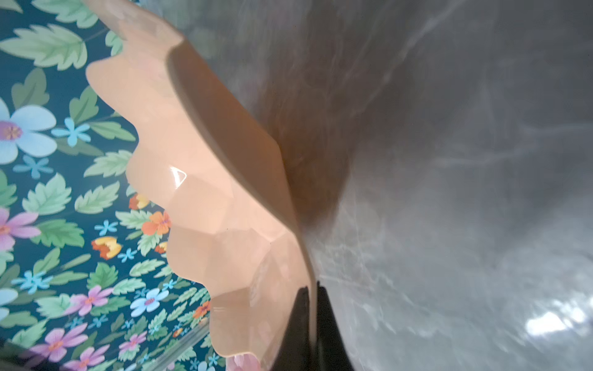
Input: I want to know how far the spot at (159, 265) is from the camera. (Unit: millimetres) Roughly is fine.
Output: 544
Input: Say whether the spot at (421, 352) is located less than 300 millimetres from the camera that shot this.
Output: Yes
Input: Less than 230 millimetres from the camera: is that where the spot at (377, 227) is?
Output: Yes
